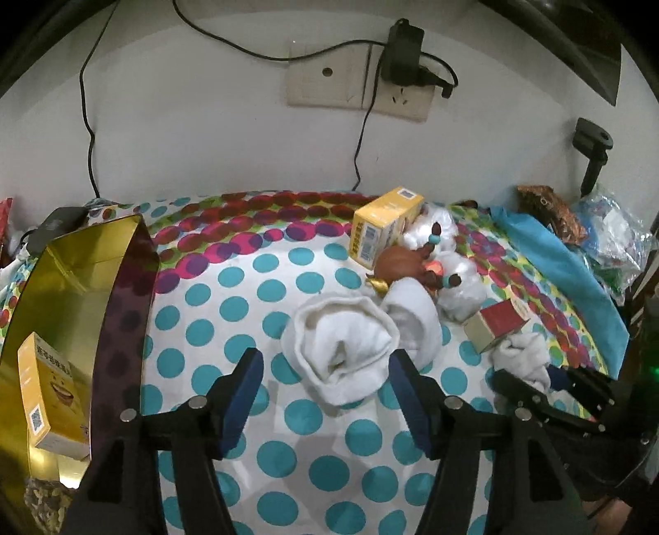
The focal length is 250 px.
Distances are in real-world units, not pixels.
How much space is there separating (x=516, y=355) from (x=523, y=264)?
7.56 inches

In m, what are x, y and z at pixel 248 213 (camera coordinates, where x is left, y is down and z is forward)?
(0.088, -0.080, 0.270)

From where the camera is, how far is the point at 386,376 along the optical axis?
0.132m

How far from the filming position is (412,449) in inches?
5.13

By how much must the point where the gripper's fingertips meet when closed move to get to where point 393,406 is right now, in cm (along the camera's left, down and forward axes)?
(-4.5, 4.7, 1.9)

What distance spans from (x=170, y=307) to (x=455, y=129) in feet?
1.239

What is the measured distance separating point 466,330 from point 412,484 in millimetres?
133

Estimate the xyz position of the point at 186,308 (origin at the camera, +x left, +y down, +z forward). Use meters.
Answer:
(0.113, 0.020, 0.184)

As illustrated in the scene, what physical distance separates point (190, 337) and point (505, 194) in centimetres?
48.0

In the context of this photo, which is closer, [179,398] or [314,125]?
[179,398]

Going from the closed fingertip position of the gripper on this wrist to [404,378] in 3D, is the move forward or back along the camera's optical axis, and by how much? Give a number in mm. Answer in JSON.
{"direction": "back", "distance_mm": 37}

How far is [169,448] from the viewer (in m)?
0.059

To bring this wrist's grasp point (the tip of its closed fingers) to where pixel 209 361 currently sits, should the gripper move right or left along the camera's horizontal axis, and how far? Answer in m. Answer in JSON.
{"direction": "left", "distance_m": 0.081}

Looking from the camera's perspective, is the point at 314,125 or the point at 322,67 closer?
the point at 322,67

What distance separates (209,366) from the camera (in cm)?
15.6

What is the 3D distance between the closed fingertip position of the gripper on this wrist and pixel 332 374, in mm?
14

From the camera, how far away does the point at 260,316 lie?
0.614 feet

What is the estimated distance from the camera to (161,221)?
25.4cm

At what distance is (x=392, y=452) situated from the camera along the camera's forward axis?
0.424 ft

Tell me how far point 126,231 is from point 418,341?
0.264 m

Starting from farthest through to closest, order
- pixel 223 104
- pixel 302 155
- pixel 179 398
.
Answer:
pixel 302 155 → pixel 223 104 → pixel 179 398

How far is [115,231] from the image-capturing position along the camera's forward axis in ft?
0.583

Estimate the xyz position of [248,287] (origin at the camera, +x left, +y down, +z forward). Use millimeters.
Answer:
(64, 3, 204)

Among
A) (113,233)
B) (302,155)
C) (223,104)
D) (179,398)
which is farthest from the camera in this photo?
(302,155)

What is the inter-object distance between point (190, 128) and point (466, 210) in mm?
398

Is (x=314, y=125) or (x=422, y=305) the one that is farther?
(x=314, y=125)

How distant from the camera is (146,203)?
0.277 metres
